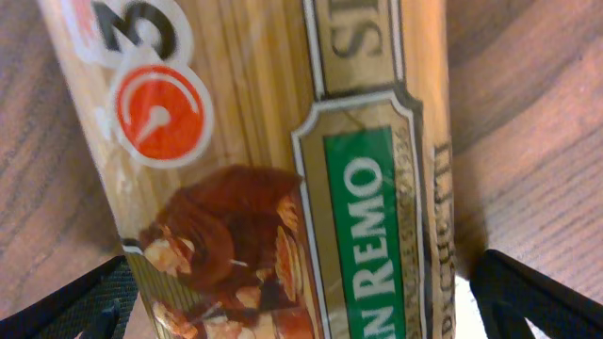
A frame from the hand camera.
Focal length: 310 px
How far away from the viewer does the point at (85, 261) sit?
About 4.1 in.
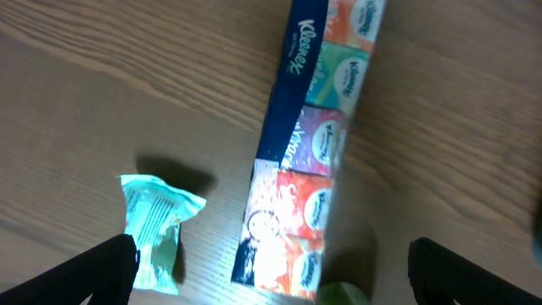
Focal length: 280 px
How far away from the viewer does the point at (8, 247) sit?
About 11.7 in.
